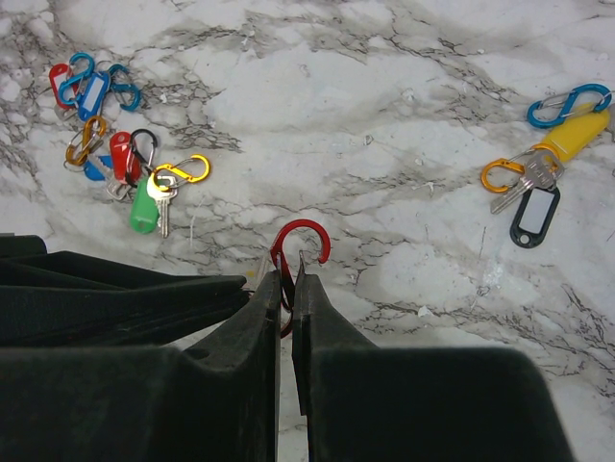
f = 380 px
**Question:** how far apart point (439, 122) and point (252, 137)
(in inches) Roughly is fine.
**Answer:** I'd say 6 inches.

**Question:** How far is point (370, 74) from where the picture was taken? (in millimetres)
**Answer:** About 294 millimetres from the camera.

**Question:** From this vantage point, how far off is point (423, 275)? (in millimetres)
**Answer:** I'd estimate 272 millimetres.

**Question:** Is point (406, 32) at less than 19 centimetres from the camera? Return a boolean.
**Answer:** False

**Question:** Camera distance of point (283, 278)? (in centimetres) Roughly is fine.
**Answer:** Maybe 13 centimetres.

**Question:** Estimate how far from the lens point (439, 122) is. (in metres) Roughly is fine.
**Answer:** It's 0.28 metres away.

